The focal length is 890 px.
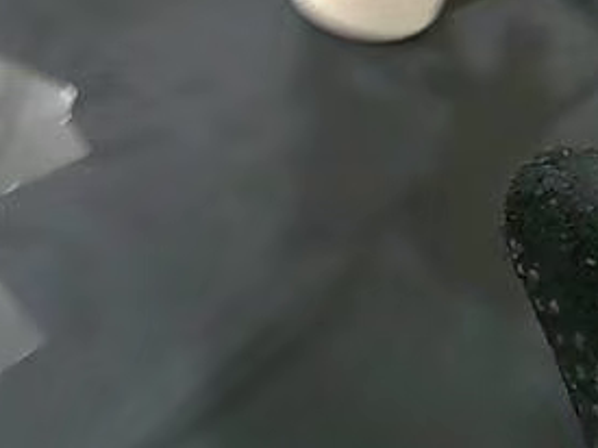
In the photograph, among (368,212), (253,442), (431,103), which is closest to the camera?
(253,442)

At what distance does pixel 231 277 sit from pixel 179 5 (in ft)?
0.361

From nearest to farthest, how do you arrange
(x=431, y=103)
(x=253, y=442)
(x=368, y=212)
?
(x=253, y=442), (x=368, y=212), (x=431, y=103)

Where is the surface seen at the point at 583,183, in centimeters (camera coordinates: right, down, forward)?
(2.8, -0.4, 9.3)

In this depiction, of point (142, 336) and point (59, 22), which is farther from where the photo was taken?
point (59, 22)

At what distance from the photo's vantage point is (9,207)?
20.0 centimetres

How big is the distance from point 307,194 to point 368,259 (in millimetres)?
24

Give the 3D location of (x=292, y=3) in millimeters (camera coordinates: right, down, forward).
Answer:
(-2, -72, 285)

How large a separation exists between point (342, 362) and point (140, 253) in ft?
0.165

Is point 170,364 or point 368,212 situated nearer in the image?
point 170,364

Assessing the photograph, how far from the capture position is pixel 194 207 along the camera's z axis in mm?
212

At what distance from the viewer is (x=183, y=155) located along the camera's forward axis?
225 millimetres

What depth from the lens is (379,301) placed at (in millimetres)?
204

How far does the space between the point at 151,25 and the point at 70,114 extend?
0.165 ft

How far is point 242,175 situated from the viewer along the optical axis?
0.735 feet

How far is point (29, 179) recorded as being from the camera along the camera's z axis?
0.207 meters

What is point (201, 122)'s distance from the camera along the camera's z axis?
0.235 m

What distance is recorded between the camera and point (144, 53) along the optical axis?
0.251 m

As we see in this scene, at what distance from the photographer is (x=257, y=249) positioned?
0.682 ft

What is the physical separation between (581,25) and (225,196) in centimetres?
15.9

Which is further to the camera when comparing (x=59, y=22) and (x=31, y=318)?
(x=59, y=22)

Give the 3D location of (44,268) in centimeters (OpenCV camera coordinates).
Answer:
(-5.6, 1.0, 19.0)

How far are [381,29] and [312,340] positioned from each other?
122 millimetres
